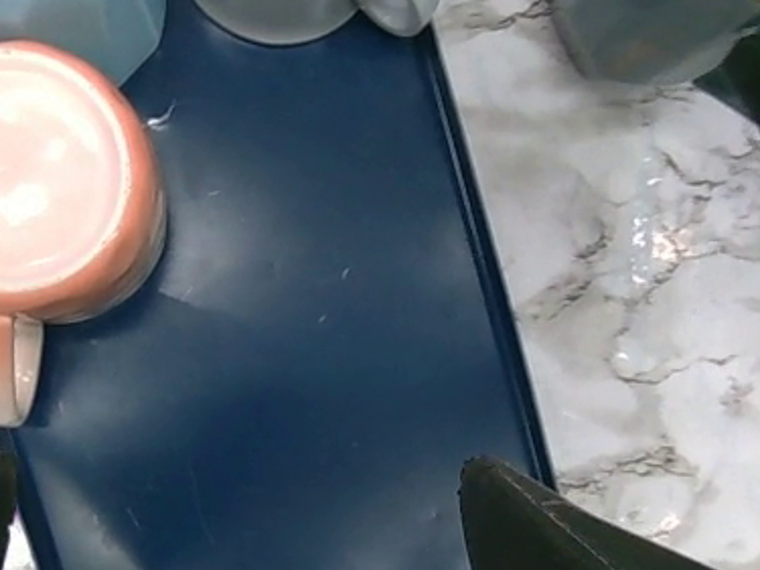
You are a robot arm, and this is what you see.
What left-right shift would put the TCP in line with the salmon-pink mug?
The lateral shift required before the jaws line up with the salmon-pink mug is 7 cm left.
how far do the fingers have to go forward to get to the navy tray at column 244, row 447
To be level with the navy tray, the gripper must still advance 11 cm.
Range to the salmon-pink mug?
The distance between the lens and the salmon-pink mug is 23 cm.
